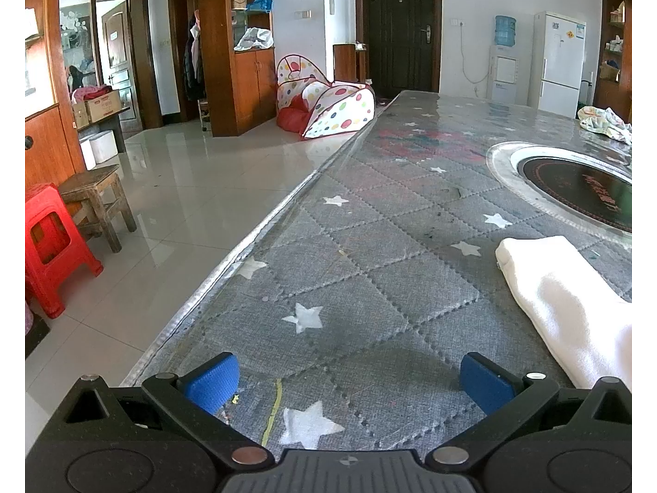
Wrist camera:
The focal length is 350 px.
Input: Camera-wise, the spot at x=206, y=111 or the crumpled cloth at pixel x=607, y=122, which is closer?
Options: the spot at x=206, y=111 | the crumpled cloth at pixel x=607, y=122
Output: the crumpled cloth at pixel x=607, y=122
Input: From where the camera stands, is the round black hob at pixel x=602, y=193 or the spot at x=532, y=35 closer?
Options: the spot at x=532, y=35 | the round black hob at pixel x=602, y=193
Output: the round black hob at pixel x=602, y=193
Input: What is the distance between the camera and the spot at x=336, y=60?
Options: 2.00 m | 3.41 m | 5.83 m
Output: 3.41 m
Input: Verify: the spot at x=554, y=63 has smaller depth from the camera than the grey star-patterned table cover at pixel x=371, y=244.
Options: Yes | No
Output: No
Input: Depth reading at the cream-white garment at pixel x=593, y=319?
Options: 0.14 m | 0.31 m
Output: 0.14 m
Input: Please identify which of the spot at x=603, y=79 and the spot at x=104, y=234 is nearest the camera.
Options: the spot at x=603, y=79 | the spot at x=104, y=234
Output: the spot at x=104, y=234
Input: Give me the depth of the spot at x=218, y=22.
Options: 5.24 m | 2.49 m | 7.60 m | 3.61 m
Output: 2.49 m
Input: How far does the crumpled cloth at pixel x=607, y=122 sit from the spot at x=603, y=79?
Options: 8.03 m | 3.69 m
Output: 3.69 m
